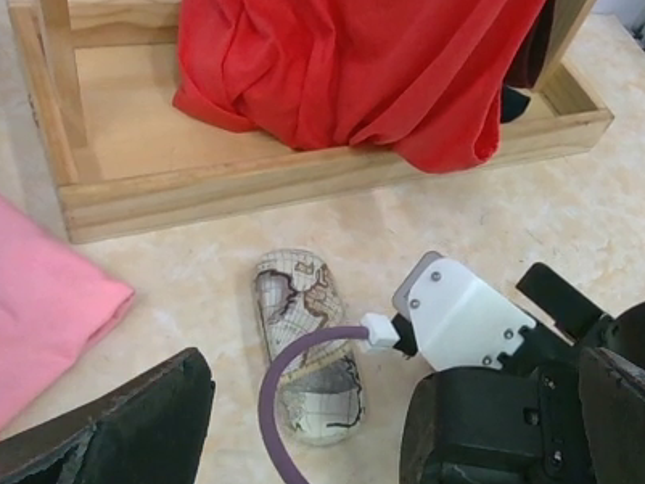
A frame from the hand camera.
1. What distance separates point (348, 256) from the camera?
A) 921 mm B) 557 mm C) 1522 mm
B) 557 mm
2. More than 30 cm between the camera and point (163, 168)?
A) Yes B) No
A) Yes
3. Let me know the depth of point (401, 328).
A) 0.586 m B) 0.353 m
B) 0.353 m
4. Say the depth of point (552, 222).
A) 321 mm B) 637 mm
B) 637 mm
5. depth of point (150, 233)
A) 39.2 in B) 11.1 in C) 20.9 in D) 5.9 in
C) 20.9 in
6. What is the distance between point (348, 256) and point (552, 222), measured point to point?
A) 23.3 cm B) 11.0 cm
A) 23.3 cm
